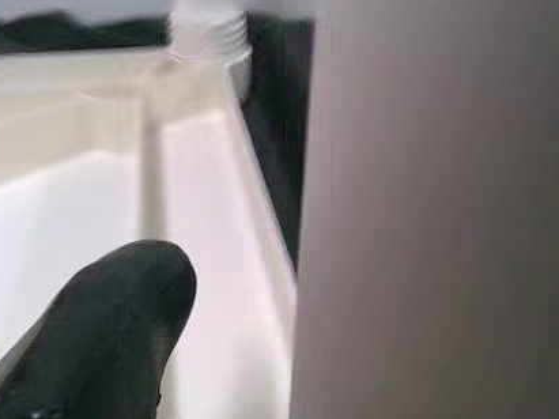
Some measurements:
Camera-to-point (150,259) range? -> roughly 86mm
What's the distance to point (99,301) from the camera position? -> roughly 73mm
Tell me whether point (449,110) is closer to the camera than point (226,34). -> yes
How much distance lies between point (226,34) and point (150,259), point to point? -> roughly 456mm
